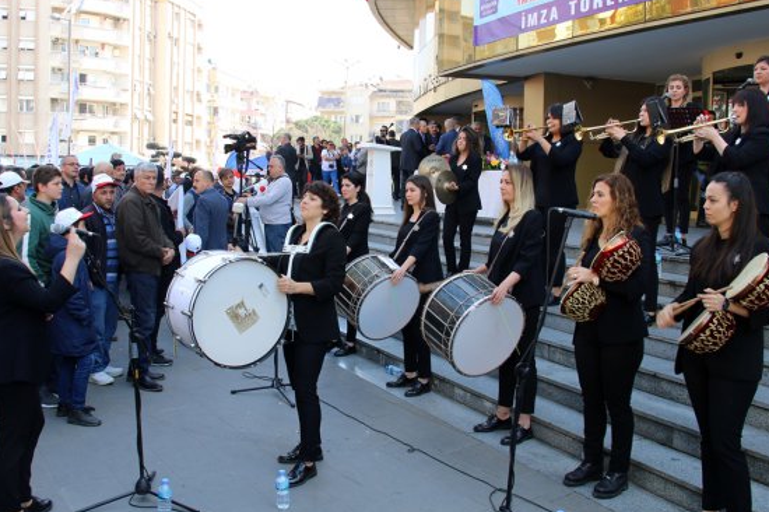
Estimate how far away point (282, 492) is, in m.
4.32
